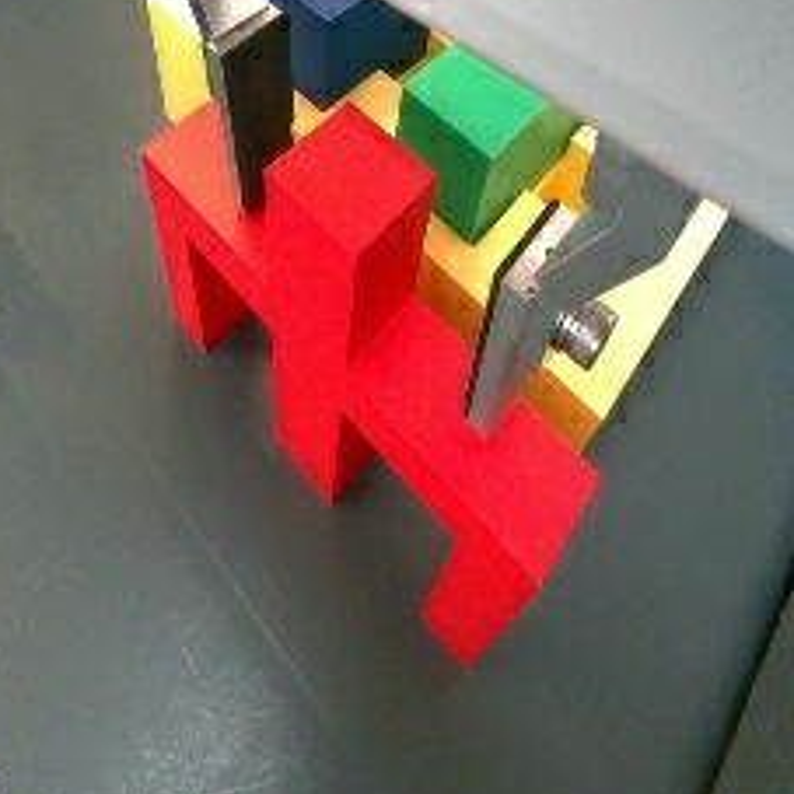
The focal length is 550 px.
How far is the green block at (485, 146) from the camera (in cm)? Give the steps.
Actual size ≈ 5.1 cm
Edges: (416, 76), (527, 188)
Apparent size = sqrt((527 - 416)^2 + (188 - 76)^2) = 158 px
Depth = focal length * actual size / apparent size = 550 * 5.1 / 158 = 17.8 cm
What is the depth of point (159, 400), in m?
0.217
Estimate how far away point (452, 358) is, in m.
0.151
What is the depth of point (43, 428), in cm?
20.9
